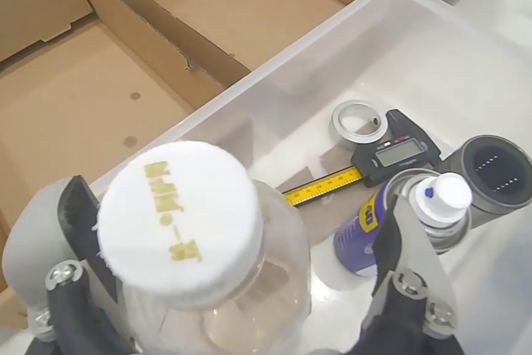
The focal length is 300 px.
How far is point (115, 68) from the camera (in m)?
0.327
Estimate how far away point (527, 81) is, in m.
0.191
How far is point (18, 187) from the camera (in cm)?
26.4
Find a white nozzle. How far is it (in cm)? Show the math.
Location: (439, 200)
Edges: (429, 177), (455, 222)
Apparent span = √((455 - 429)² + (222 - 177)²) = 52 px
Real span ≈ 2.2 cm
Distance = focal length × real span / apparent span = 300 × 2.2 / 52 = 12.7 cm
